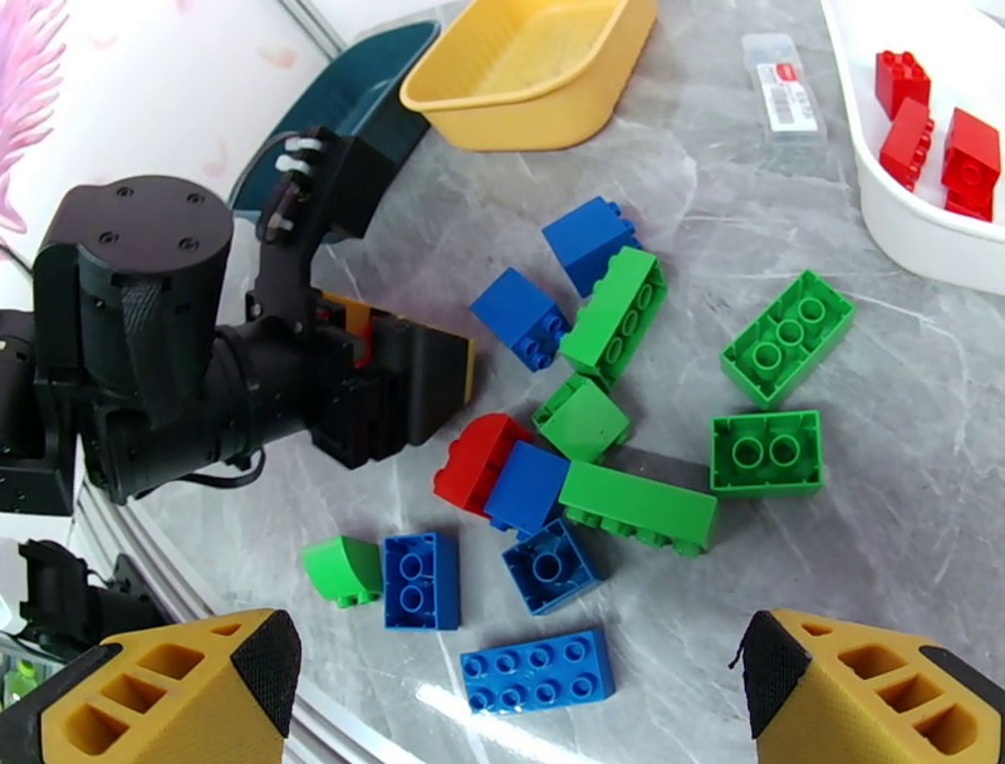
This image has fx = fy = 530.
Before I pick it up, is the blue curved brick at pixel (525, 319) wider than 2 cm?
Yes.

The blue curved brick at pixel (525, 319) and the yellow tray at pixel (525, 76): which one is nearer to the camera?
blue curved brick

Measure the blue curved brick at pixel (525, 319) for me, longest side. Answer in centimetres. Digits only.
4.8

